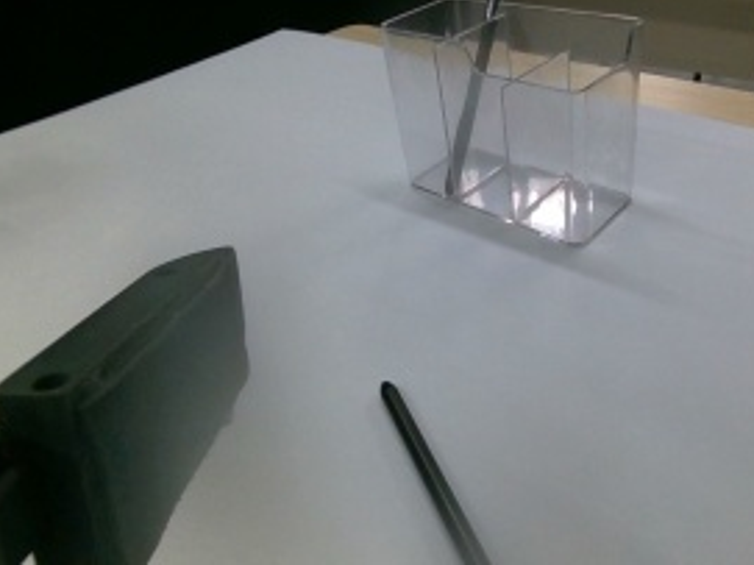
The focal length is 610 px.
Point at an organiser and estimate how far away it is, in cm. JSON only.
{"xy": [524, 121], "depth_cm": 28.6}
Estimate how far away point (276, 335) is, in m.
0.279
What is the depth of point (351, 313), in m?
0.286
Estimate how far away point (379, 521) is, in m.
0.200
